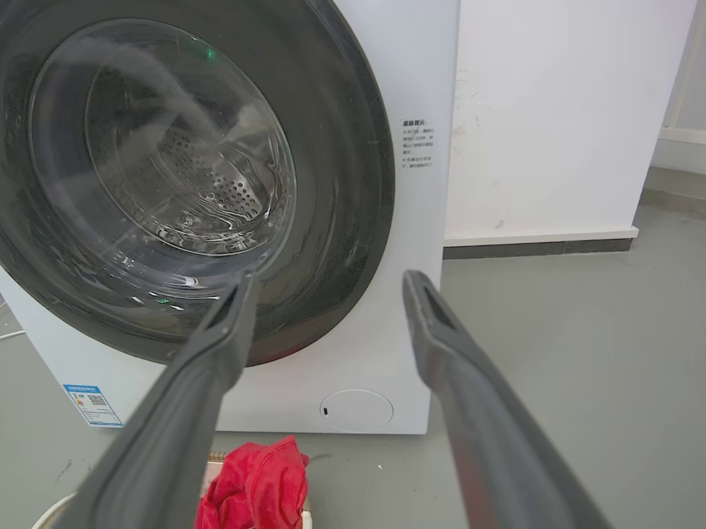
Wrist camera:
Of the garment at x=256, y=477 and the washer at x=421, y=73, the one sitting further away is the garment.
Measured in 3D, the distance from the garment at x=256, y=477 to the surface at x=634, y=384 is 67.6 cm.
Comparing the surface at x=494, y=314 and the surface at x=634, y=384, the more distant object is the surface at x=494, y=314.
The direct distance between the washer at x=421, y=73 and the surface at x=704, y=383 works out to 77.0 cm.
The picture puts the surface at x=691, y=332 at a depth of 78.0 cm.
